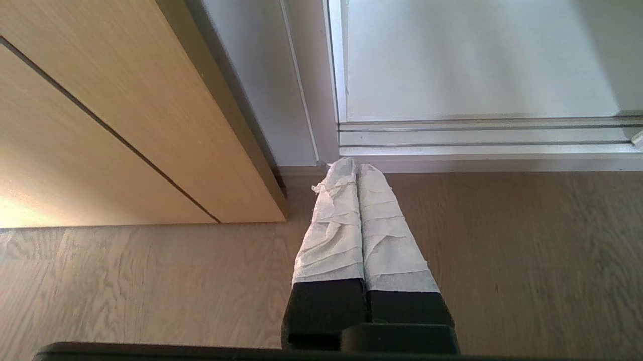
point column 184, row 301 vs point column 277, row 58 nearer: Point column 277, row 58
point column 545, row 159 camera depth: 72 cm
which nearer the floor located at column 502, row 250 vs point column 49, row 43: Point column 49, row 43
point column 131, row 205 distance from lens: 63 cm
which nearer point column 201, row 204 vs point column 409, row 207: Point column 201, row 204
